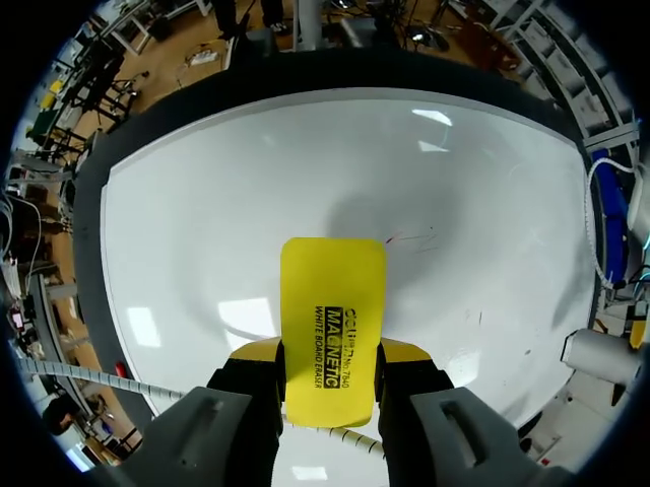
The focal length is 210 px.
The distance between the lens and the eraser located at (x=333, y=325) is 9.0 cm.
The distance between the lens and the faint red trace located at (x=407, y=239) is 17.0 cm.
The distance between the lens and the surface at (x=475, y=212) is 17.1 cm.
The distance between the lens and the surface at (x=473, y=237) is 17.1 cm.
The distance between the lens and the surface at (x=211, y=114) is 16.6 cm.
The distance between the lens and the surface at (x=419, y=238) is 17.1 cm.
